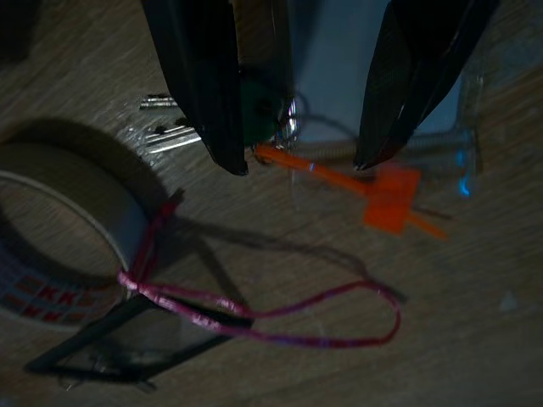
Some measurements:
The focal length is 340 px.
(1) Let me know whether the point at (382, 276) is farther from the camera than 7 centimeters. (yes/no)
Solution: Yes.
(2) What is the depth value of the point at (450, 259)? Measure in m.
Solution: 0.153 meters.
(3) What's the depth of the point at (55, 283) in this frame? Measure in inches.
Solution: 5.9 inches.
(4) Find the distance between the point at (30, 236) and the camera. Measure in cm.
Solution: 14.2 centimeters.
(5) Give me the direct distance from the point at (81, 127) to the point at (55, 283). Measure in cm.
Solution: 7.3 centimeters.
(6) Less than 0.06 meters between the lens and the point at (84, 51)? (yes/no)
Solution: No.
